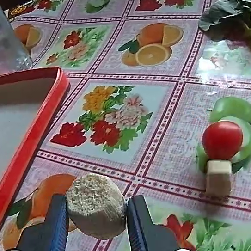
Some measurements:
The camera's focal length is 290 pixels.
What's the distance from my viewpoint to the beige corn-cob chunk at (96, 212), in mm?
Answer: 111 millimeters.
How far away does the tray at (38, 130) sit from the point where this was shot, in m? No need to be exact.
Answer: 0.28 meters.
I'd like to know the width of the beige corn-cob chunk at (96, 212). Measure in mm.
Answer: 25 millimeters.
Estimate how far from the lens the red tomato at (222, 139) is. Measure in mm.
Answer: 186 millimeters.
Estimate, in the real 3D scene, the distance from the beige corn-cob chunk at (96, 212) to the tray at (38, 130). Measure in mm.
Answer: 182 millimeters.
